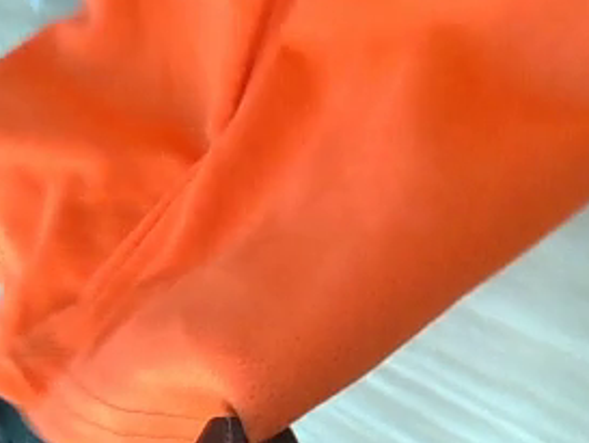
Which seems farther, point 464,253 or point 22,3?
point 22,3

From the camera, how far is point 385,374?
0.294 metres

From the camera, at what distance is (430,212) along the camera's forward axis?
7.01 inches

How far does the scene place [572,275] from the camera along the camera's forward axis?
233mm

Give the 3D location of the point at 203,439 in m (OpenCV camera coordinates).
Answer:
(-0.014, 0.033, 0.124)

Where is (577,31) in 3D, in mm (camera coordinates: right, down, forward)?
(64, -42, 200)

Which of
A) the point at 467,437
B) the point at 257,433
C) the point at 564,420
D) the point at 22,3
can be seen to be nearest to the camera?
the point at 257,433

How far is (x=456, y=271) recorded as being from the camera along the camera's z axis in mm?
178

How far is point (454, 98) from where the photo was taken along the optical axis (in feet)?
0.654

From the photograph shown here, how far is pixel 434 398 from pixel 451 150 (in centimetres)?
11.9

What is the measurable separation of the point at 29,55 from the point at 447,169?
166 mm

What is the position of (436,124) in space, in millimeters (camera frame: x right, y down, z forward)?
(31, -21, 192)

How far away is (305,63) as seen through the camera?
24.4cm

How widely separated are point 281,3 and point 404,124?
8.3 centimetres

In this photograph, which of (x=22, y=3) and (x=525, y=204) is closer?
(x=525, y=204)

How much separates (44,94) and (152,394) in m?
0.142

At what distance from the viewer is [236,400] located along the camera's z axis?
0.143m

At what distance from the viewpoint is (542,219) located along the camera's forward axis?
191 millimetres

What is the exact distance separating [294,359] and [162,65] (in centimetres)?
15.7

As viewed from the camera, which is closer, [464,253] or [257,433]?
[257,433]

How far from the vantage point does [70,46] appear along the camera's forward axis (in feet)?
0.951

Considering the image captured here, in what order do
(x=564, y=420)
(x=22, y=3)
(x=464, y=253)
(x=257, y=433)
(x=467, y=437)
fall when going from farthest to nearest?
(x=22, y=3), (x=467, y=437), (x=564, y=420), (x=464, y=253), (x=257, y=433)

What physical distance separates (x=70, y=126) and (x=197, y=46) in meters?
0.048
